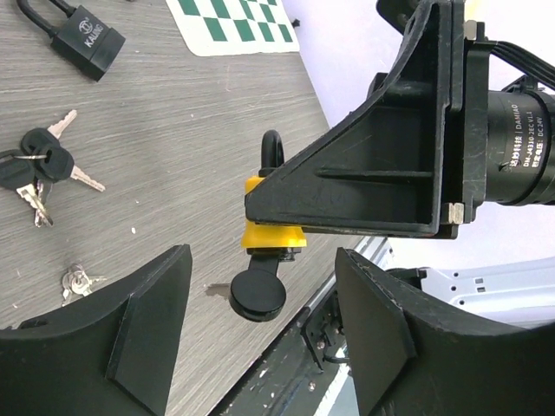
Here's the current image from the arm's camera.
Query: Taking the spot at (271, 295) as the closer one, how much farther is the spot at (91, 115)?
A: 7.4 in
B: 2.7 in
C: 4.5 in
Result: A
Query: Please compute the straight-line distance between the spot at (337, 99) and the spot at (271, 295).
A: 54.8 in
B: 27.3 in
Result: B
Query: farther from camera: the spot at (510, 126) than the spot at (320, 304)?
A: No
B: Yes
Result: A
